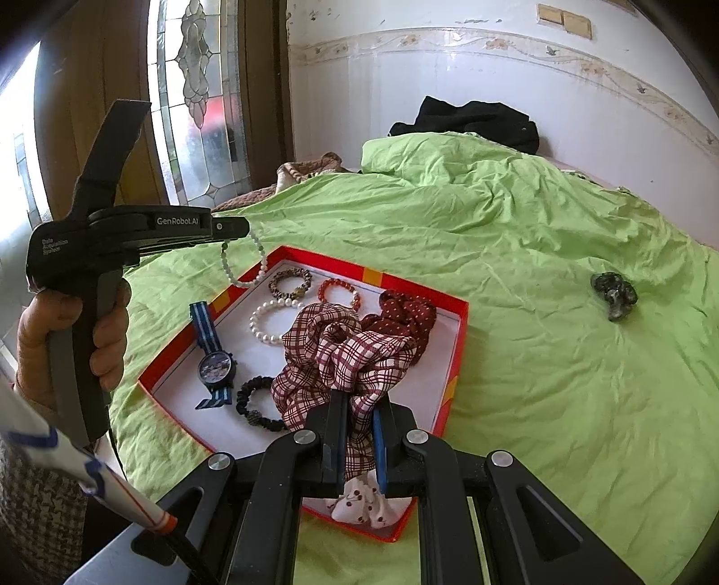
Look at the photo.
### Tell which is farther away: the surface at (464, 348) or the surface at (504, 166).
Between the surface at (464, 348) and the surface at (504, 166), the more distant from the lens is the surface at (504, 166).

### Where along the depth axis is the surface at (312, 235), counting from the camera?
The camera sees the surface at (312, 235) at a depth of 17.3 in.

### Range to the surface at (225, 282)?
Seen from the camera, the surface at (225, 282) lies at a depth of 14.0 in.

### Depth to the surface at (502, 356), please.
Measured from the camera, the surface at (502, 356) is 11.0 in away.

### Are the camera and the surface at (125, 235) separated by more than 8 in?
nope

